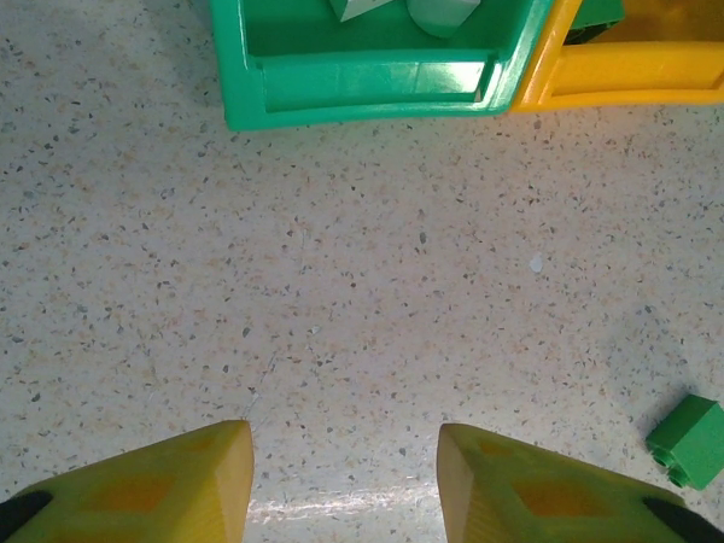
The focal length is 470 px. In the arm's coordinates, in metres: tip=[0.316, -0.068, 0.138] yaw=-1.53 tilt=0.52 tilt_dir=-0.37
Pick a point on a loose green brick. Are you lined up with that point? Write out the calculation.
Loose green brick: pixel (688, 438)
Where the gripper would land: (284, 350)
Offset right in the image ≈ 0.211 m
Offset up in the image ≈ -0.052 m
Image right, in the arm's axes = (cos(yaw), sin(yaw)) = (cos(-1.53), sin(-1.53)) = (0.041, -0.999)
Image up, in the arm's axes = (-sin(yaw), cos(yaw)) = (0.999, 0.041)
Move = offset right · image right + offset up · image up = 0.211 · (0.041, -0.999) + (-0.052) · (0.999, 0.041) = (-0.043, -0.213) m
Goal = tip + move = (0.316, -0.068) + (-0.043, -0.213) = (0.273, -0.281) m
Length of the move = √((-0.043)² + (-0.213)²) = 0.217 m
Lined up (within 0.02 m)? 0.217 ≥ 0.02, so no
